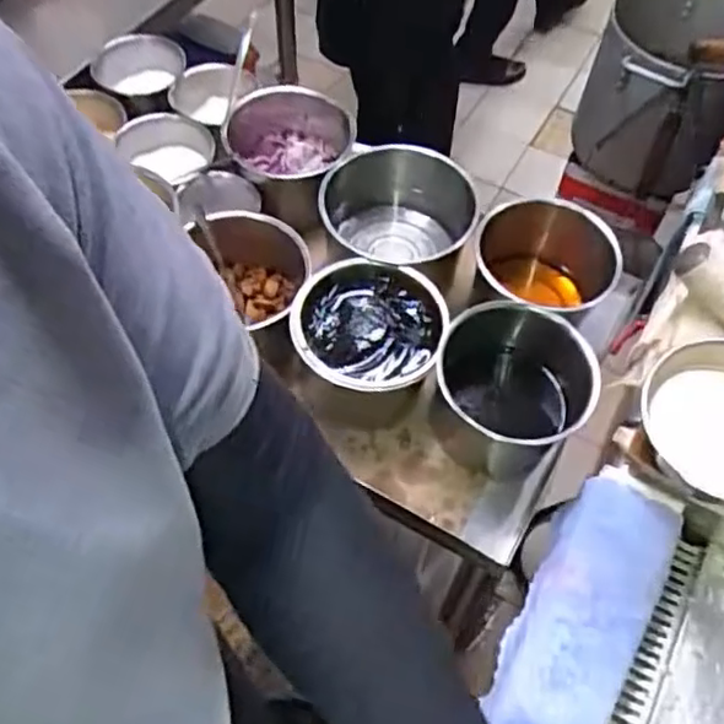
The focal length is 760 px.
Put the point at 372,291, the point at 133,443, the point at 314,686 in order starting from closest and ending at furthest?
the point at 133,443, the point at 314,686, the point at 372,291

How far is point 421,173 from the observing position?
94.0cm

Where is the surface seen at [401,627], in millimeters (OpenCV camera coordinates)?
(21, 140, 402)

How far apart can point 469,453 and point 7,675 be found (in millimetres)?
632

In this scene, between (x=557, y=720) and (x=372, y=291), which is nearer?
(x=557, y=720)

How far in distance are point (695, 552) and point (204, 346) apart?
648 millimetres

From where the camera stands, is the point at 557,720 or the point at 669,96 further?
the point at 669,96

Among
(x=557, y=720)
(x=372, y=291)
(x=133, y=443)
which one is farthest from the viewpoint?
(x=372, y=291)

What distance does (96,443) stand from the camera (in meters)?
0.243

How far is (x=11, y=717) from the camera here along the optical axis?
0.768 feet

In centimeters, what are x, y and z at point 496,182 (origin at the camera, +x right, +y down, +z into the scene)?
(40.6, -54.3, 229.8)

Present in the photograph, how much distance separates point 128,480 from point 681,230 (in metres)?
0.949

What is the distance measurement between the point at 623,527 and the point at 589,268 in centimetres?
32.1

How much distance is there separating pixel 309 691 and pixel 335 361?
1.326ft

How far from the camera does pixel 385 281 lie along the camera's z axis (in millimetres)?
808

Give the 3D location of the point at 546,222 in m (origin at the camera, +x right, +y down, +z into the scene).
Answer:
(0.218, -0.164, 0.897)

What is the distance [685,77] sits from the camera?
4.532 feet

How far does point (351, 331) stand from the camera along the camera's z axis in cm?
78.3

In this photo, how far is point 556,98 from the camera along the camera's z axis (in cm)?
262.9

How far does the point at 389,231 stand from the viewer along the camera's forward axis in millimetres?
961

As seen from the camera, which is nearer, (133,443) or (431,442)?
(133,443)

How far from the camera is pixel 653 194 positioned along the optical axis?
164.9 centimetres

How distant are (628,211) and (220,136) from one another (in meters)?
1.099
